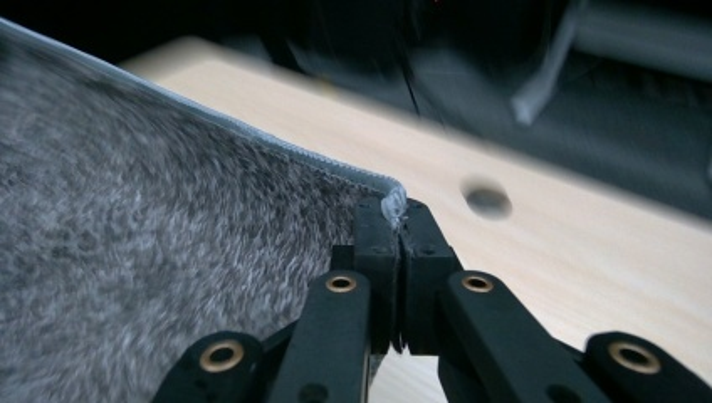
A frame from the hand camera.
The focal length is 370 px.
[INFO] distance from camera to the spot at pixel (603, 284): 0.3 m
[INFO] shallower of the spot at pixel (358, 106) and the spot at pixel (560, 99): the spot at pixel (358, 106)
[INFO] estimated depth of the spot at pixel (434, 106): 1.7 m
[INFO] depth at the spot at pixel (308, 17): 1.7 m
